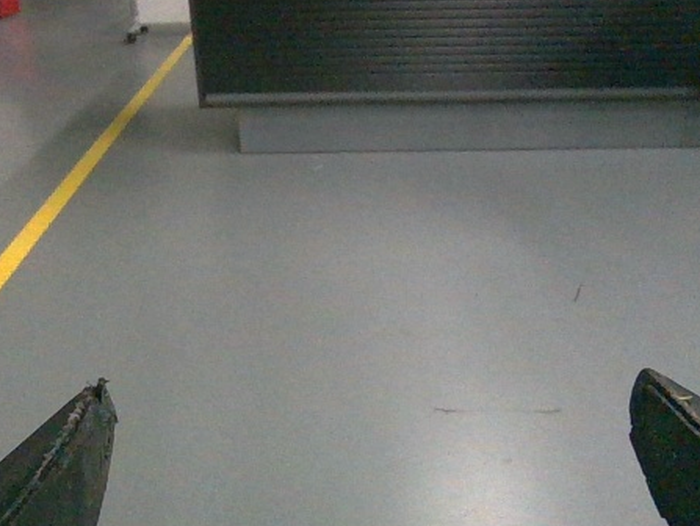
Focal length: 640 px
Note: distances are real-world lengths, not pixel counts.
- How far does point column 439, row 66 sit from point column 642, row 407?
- Roughly 168.4 centimeters in a straight line.
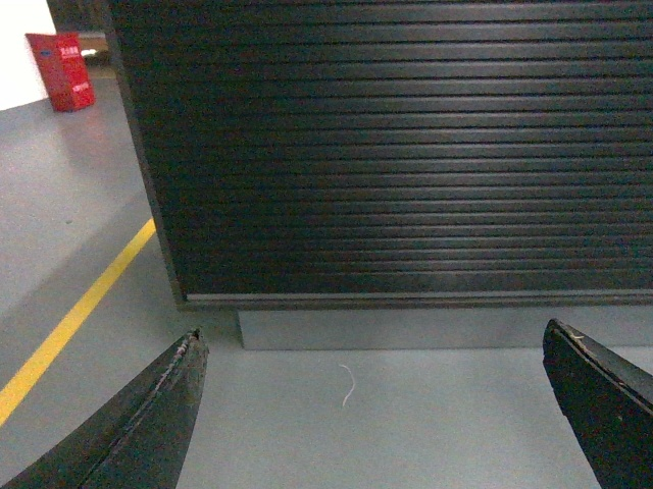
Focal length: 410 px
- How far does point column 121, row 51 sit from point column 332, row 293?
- Roughly 49.0 centimeters in a straight line.
